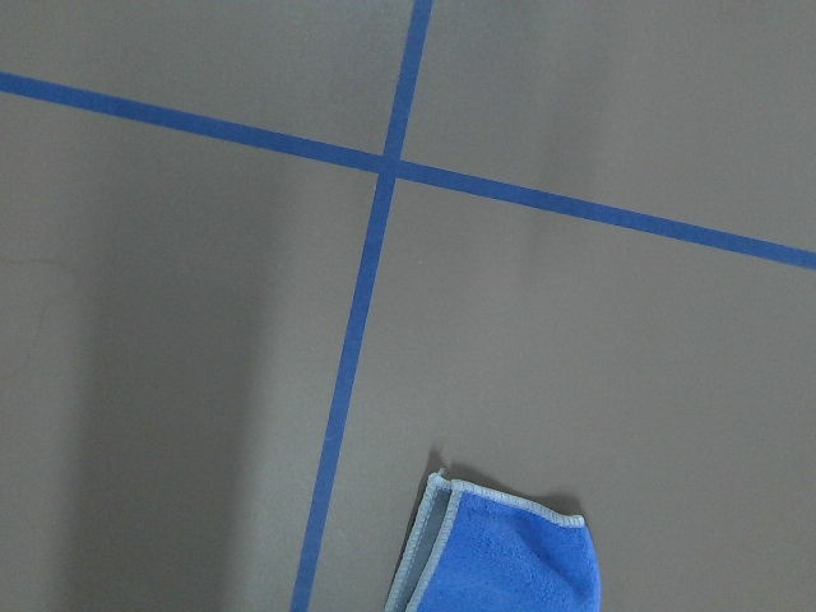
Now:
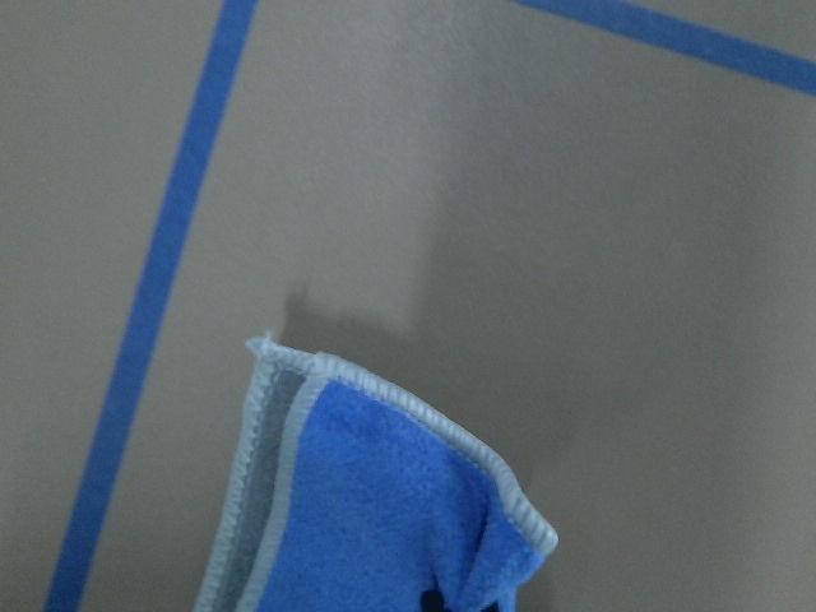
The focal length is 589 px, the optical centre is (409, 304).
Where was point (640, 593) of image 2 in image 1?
[608, 503]
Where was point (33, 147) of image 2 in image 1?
[270, 305]
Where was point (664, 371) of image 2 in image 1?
[613, 390]
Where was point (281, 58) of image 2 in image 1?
[400, 244]
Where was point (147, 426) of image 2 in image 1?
[348, 447]
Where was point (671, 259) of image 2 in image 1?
[613, 331]
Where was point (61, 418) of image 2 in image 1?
[302, 448]
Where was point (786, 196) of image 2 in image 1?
[671, 292]
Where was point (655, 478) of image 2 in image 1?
[612, 445]
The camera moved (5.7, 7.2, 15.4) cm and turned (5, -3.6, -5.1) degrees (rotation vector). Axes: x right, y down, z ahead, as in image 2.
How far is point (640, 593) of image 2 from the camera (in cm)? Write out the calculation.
Match in image 1: (608, 503)
Lens distortion: small
With the camera's turn undone = (608, 503) rotated by (-5, 3.6, 5.1) degrees = (636, 588)
Parallax in y = 588 - 593 = -5 px, too small to triangulate
Depth by eye ~ 18.2 cm
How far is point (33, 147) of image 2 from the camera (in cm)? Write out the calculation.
Match in image 1: (270, 305)
Lens distortion: small
With the camera's turn undone = (270, 305) rotated by (-5, 3.6, 5.1) degrees = (306, 346)
Parallax in x = 306 - 33 = 273 px
Pixels from centre = 306 - 409 = -103 px
Depth = (focal length * move right - pixels from centre * move ahead) / parallax = (589 * 5.7 - (-103) * 15.4) / 273 = (3357.3 - (-1586.2)) / 273 = 4943.5 / 273 = 18.1 cm
